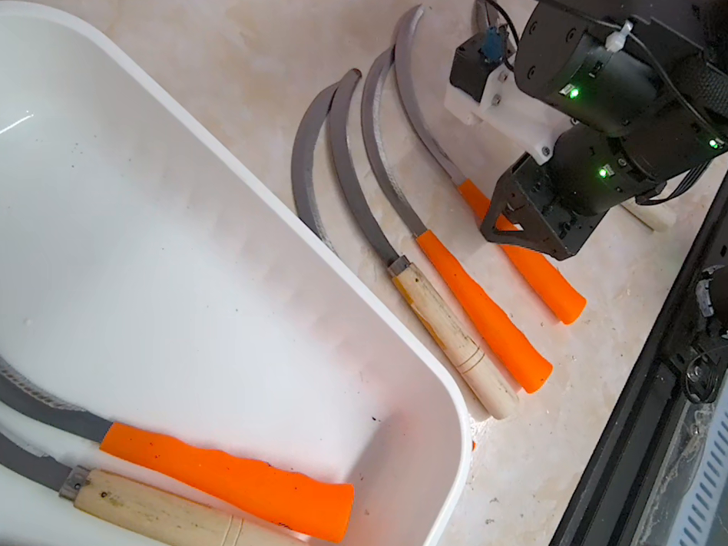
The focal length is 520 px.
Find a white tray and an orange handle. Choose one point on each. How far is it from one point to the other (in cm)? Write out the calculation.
White tray: pixel (158, 293), depth ≈ 31.9 cm
Orange handle: pixel (286, 498), depth ≈ 30.2 cm
Difference across the image ≈ 13.9 cm
Depth difference = 31.9 − 30.2 = 1.7 cm
Total distance = √(difference across the image² + depth difference²) = √(13.9² + 1.7²) = 14.0 cm
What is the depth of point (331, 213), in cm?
38.5
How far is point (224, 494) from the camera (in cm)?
29.3
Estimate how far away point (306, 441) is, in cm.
33.4
